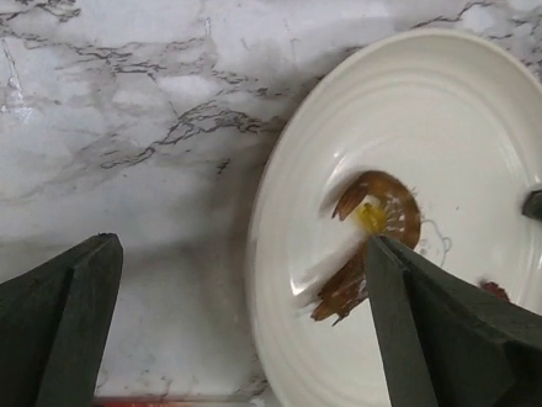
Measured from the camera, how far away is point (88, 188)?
18.1 centimetres

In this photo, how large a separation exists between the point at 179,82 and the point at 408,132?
0.372 ft

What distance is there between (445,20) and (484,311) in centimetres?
19.7

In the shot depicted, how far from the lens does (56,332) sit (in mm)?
103

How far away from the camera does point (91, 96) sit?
0.18m

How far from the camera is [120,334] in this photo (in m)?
0.19

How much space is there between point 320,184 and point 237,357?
0.09 metres

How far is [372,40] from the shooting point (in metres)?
0.23

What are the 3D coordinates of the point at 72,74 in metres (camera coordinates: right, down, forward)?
(-0.073, -0.047, 0.173)

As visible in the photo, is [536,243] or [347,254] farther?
[536,243]

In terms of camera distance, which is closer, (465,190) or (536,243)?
(465,190)

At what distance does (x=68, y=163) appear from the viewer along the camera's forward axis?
17.7 cm

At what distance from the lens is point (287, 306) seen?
0.22 metres

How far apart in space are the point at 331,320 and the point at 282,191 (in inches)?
2.74

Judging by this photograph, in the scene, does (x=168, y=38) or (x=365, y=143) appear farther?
(x=365, y=143)

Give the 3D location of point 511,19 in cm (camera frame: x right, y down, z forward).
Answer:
(13.2, -10.1, 26.0)

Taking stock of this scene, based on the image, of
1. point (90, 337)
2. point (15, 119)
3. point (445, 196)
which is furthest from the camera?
point (445, 196)

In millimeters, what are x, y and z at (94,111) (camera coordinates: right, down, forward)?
(-66, -34, 178)

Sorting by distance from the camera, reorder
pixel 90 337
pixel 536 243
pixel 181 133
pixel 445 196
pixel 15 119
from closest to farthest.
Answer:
1. pixel 90 337
2. pixel 15 119
3. pixel 181 133
4. pixel 445 196
5. pixel 536 243

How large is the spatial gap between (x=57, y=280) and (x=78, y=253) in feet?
0.07

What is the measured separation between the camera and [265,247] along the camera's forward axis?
0.21 m

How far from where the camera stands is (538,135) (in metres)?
0.26

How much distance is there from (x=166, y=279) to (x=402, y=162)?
12.5 centimetres
